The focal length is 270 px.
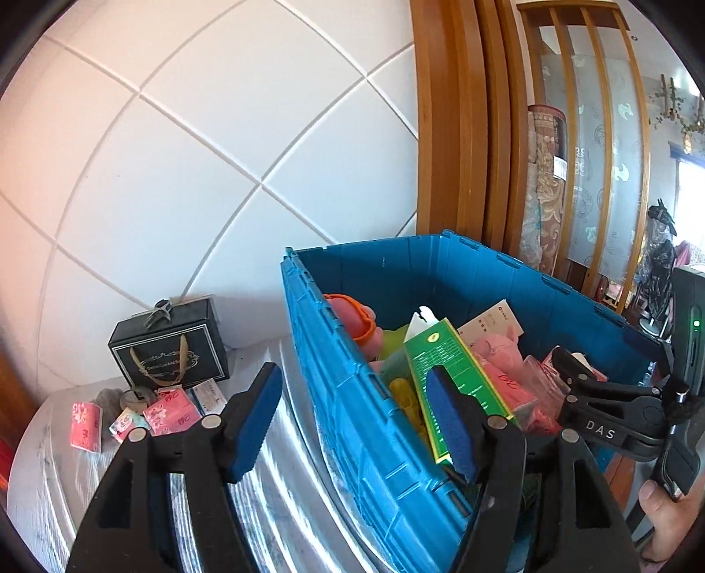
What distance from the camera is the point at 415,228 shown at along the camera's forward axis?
0.823 m

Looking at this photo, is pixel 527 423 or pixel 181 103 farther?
pixel 181 103

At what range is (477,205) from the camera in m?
0.716

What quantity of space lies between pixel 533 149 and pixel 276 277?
1083 mm

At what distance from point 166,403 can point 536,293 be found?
0.752 metres

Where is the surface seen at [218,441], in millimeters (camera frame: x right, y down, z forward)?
(-40, 43, 67)

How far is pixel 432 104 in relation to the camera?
55.4 centimetres

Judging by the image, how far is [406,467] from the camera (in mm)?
142

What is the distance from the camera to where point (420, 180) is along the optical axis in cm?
68.7

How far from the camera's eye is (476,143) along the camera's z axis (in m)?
0.620

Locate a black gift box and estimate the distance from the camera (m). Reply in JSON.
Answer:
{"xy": [170, 348], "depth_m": 0.489}

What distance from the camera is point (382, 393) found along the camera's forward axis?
19.2 centimetres

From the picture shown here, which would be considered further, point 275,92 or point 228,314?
point 228,314

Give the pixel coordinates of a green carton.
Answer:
[454, 375]

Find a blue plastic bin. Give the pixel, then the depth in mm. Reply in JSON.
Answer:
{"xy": [353, 379], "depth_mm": 217}

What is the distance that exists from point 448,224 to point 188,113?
74.7cm

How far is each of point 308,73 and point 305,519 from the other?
0.901 meters

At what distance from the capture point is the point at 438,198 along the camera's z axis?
686 millimetres

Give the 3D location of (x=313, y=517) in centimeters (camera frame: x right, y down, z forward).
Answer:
(-5.7, 33.6, 31.3)

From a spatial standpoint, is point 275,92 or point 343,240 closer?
point 275,92
